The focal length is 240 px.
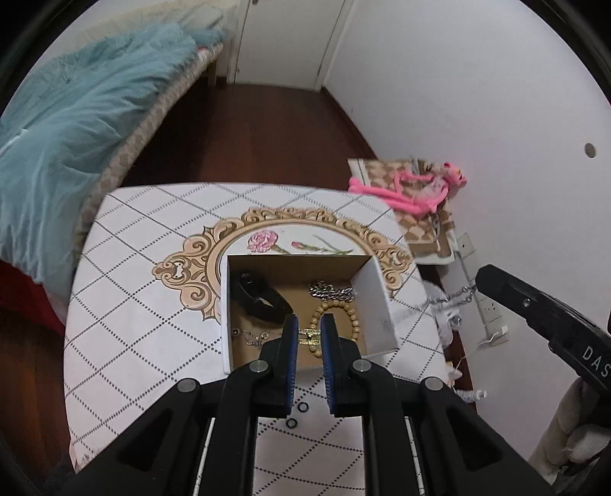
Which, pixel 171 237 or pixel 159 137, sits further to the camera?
pixel 159 137

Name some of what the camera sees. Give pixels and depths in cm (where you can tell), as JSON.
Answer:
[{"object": "black band", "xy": [260, 298]}, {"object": "beaded bracelet", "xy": [353, 321]}, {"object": "white checked table", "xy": [134, 305], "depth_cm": 23.5}, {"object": "silver chain necklace", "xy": [447, 300]}, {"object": "white cardboard box", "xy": [376, 301], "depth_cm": 27.2}]

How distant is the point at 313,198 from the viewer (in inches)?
16.14

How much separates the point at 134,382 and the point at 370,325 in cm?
30.2

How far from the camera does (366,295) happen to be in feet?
0.965

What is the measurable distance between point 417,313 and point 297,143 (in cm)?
125.9

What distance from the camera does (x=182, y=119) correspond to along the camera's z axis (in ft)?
3.887

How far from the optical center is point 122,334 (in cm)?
21.2

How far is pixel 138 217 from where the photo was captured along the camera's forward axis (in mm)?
298

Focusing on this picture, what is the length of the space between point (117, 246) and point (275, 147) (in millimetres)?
1139

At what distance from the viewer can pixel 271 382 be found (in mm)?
74

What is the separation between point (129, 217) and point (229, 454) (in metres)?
0.385

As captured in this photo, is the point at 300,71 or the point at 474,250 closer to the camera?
the point at 474,250

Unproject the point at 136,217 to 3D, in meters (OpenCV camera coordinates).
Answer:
(-0.272, -0.066, 0.297)

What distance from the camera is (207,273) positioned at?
0.947 feet

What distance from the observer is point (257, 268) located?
10.21 inches

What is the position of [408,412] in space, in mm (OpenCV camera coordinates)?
(35, 52, 62)

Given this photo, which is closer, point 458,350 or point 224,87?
point 458,350
